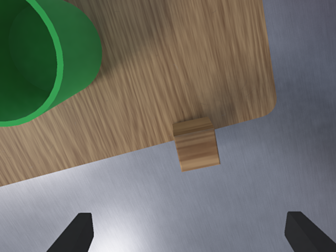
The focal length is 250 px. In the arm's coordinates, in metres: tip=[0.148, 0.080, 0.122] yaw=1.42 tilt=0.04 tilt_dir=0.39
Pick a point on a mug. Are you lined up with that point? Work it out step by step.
Mug: pixel (39, 57)
Going straight down, the gripper lands at: (181, 163)
Offset right in the picture ≈ -0.110 m
Offset up in the picture ≈ 0.081 m
Picture right, in the arm's axes = (cos(yaw), sin(yaw)) = (cos(1.42), sin(1.42)) = (0.150, 0.989)
Picture up, in the arm's axes = (-sin(yaw), cos(yaw)) = (-0.989, 0.150)
Move = offset right × picture right + offset up × picture up = -0.110 × (0.150, 0.989) + 0.081 × (-0.989, 0.150) = (-0.097, -0.097) m
New position = tip + move = (0.148, 0.080) + (-0.097, -0.097) = (0.051, -0.017) m
Length of the move = √((-0.097)² + (-0.097)²) = 0.137 m
Lined up (within 0.02 m)? 0.137 ≥ 0.02, so no
